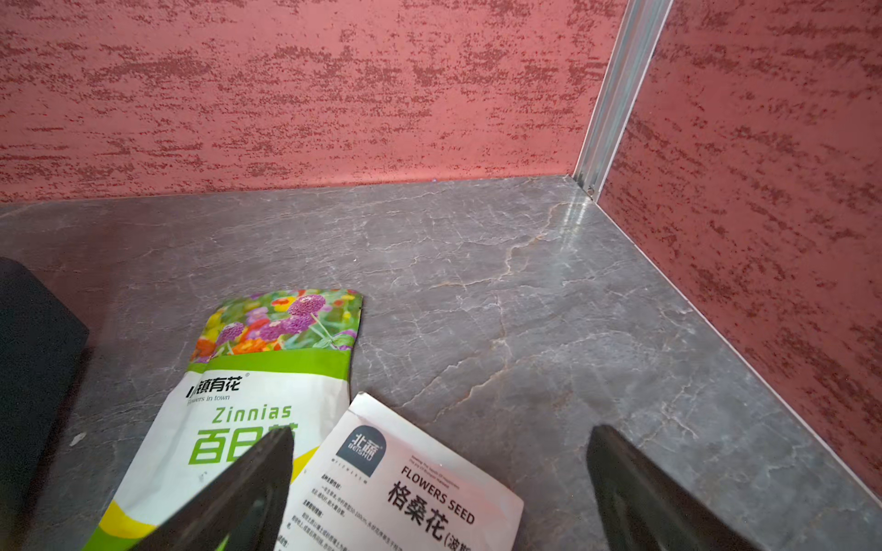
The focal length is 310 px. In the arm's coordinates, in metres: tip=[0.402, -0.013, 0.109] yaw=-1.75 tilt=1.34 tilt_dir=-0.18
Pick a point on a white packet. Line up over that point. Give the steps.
White packet: pixel (406, 491)
Spot straight below the gripper: (437, 530)
Error right in the picture ≈ -0.017 m
Error up in the picture ≈ 0.015 m
Picture right, in the arm's axes = (cos(yaw), sin(yaw)) = (cos(-1.75), sin(-1.75)) = (-0.178, -0.984)
Picture up, in the arm's axes = (-sin(yaw), cos(yaw)) = (0.984, -0.178)
Move = error right × picture right + error up × picture up = -0.017 × (-0.178, -0.984) + 0.015 × (0.984, -0.178) = (0.018, 0.014) m
Target = tip + move = (0.402, -0.013) + (0.018, 0.014) = (0.420, 0.001) m
Distance to move = √(0.018² + 0.014²) = 0.023 m
Lined up before moving (within 0.02 m)? 0.023 ≥ 0.02, so no
